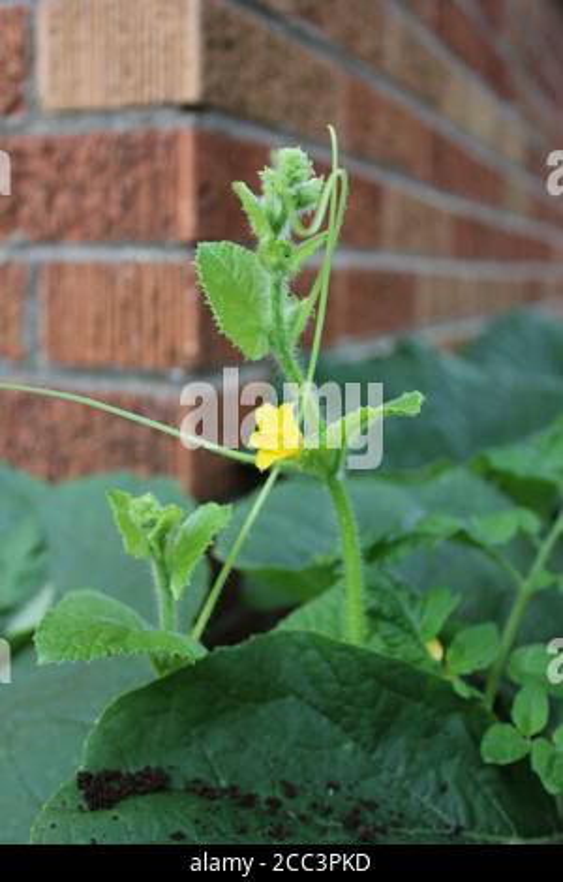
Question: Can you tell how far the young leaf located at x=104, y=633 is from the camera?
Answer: Around 0.689 m.

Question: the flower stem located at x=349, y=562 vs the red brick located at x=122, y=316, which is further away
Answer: The red brick sits farther back.

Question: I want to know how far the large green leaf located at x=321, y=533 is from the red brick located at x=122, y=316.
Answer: ~0.222 m

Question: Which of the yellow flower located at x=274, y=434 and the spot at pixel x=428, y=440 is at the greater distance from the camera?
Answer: The spot at pixel x=428, y=440 is more distant.

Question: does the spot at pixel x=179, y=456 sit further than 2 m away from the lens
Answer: nope

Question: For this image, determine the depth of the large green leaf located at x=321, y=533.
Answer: Maybe 0.926 m.

